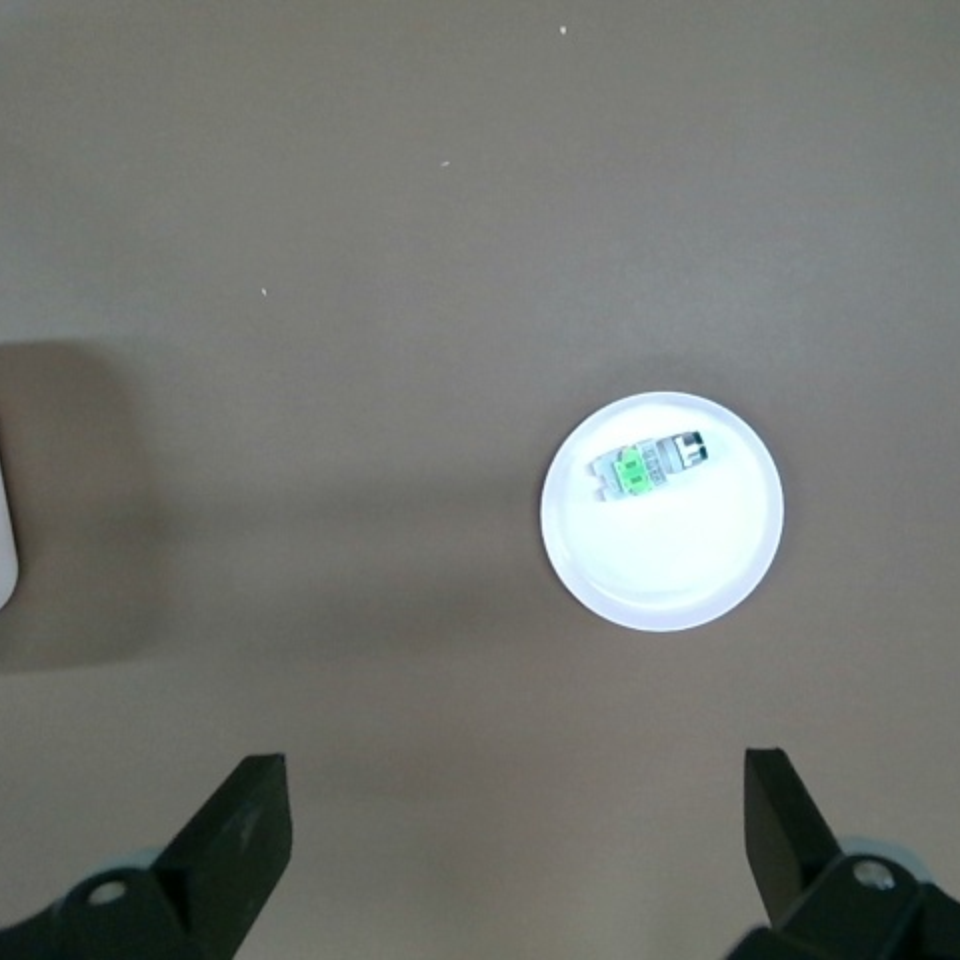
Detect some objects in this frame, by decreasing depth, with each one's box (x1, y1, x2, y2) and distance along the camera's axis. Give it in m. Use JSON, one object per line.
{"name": "white round plate", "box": [540, 392, 784, 632], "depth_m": 0.607}
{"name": "green clear plastic connector", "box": [590, 432, 708, 500], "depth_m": 0.572}

